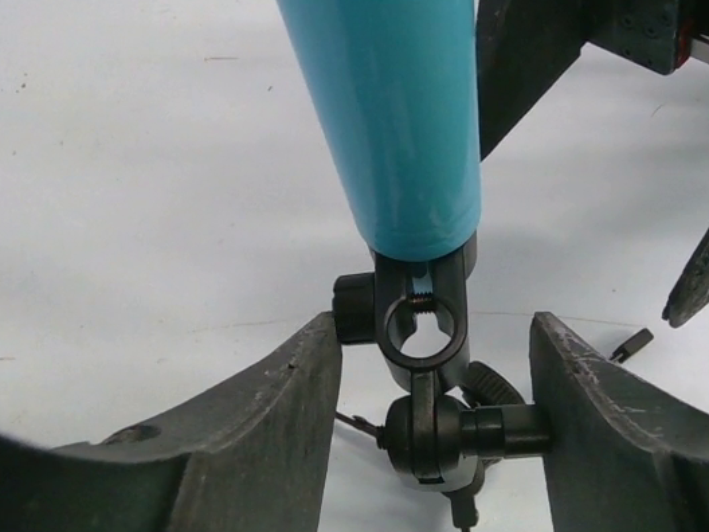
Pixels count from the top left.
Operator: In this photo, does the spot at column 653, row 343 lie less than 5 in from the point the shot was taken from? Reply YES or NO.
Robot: NO
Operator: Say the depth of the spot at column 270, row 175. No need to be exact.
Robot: 15 in
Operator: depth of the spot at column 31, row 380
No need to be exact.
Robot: 14 in
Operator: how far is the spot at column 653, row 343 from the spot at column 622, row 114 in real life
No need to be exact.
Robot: 6 in
